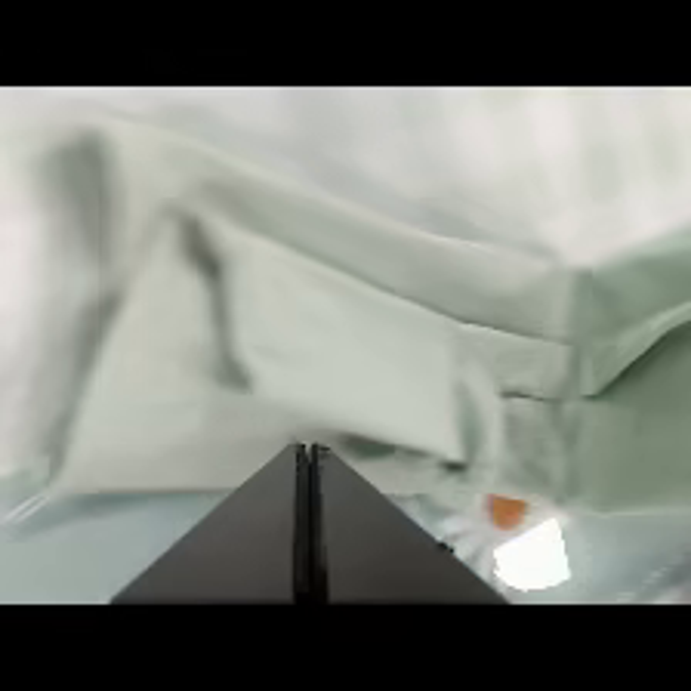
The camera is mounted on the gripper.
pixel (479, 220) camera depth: 19.5 inches
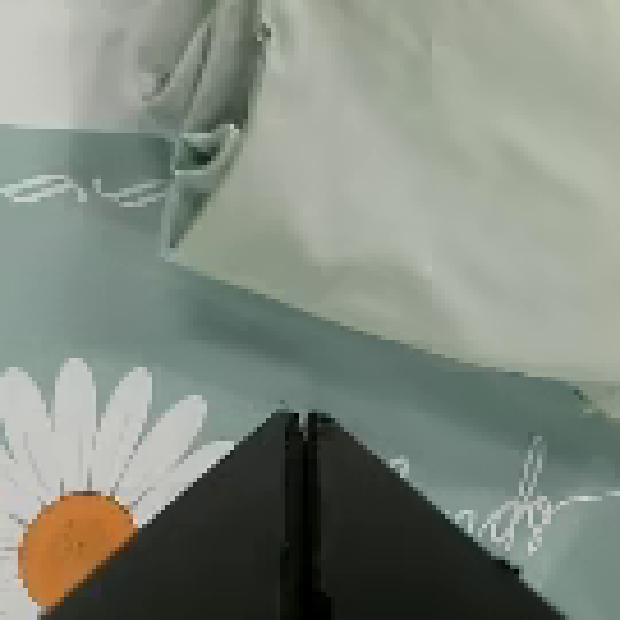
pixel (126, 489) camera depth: 13.8 inches
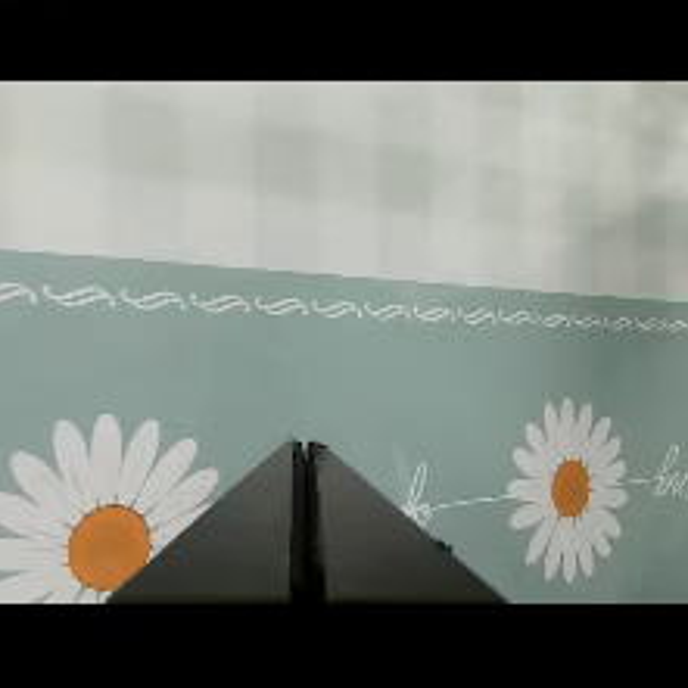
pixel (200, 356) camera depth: 14.3 inches
